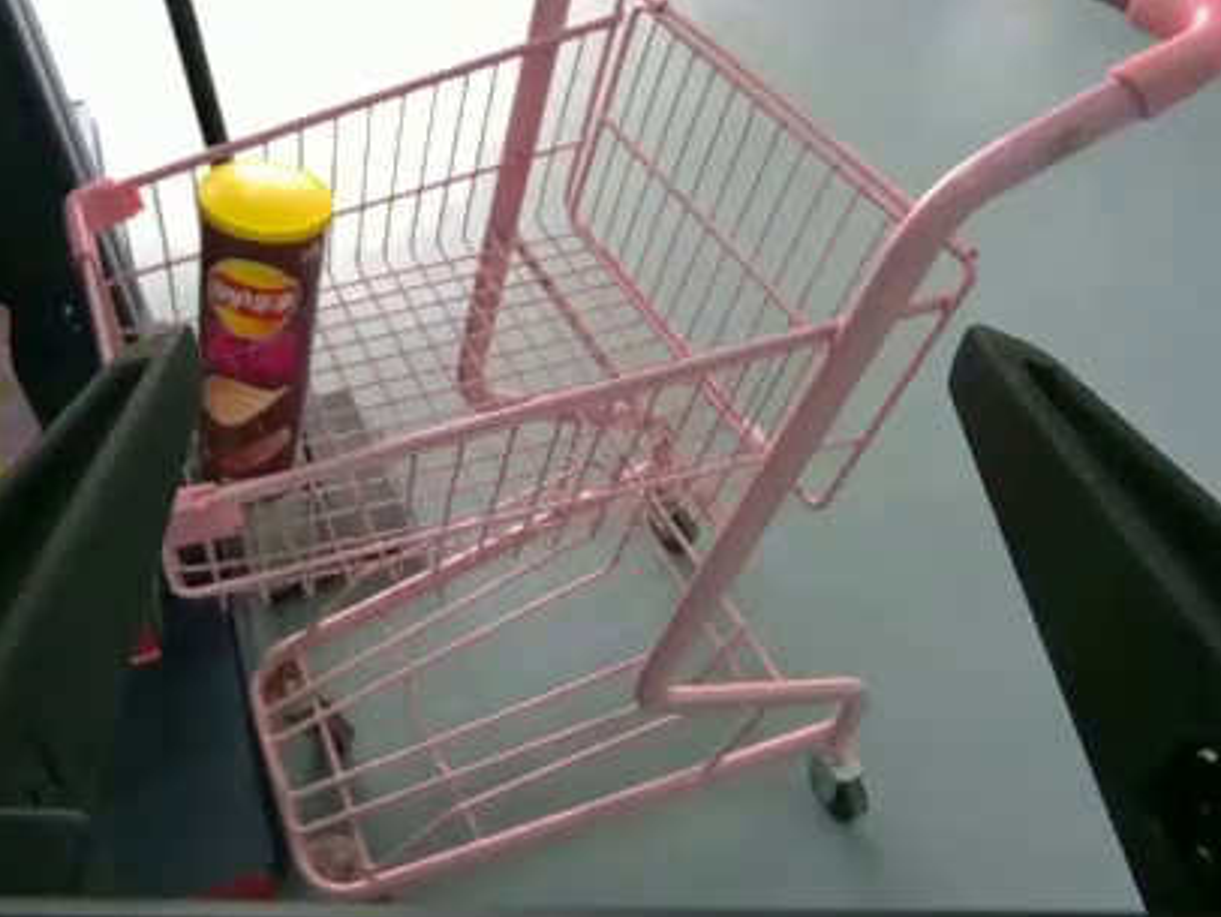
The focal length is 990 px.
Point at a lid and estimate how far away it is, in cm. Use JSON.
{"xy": [263, 199], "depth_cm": 50.5}
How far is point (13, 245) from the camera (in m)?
0.79
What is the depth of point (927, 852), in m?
1.11
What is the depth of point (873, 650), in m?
1.27
